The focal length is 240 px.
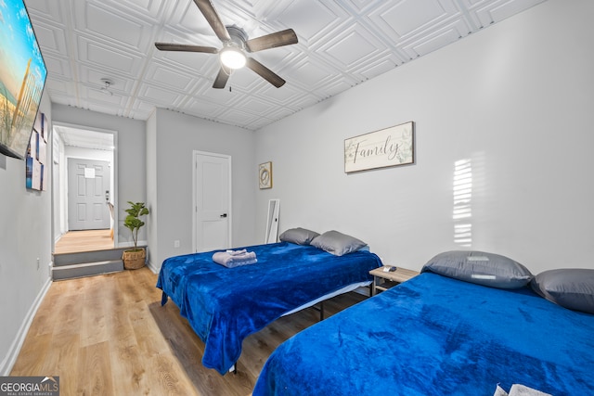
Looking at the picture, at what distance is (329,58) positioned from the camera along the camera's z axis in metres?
2.70

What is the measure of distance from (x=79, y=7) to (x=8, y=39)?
41.2 inches

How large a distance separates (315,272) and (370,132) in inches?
77.0

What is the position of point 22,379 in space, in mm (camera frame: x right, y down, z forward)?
(-1858, 1233, 1617)

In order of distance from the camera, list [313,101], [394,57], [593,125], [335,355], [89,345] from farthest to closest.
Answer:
[313,101] > [394,57] > [89,345] > [593,125] > [335,355]

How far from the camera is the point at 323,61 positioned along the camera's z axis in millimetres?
2756

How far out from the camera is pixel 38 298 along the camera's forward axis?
2850 millimetres

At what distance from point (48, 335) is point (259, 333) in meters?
1.96

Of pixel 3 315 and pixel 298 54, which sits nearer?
pixel 3 315

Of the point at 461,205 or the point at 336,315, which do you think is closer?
the point at 336,315

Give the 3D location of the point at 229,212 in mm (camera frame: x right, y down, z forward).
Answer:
(-1381, 305, 4898)

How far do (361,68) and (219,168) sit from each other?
3176mm

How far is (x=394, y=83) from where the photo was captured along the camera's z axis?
2.90m

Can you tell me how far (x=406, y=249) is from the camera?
2775mm

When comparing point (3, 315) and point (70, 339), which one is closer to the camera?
point (3, 315)

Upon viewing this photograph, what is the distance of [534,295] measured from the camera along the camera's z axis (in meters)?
1.70

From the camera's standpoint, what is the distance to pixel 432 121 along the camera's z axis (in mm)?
2588

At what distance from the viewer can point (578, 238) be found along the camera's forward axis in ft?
5.87

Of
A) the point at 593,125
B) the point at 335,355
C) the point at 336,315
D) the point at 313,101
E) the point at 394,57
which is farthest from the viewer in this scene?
the point at 313,101

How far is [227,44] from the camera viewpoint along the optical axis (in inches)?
79.7

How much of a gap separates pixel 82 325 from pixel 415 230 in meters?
3.66

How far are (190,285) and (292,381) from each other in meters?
1.44

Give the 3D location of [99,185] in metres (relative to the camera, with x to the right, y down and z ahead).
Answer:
(-6.34, -0.42, 7.67)
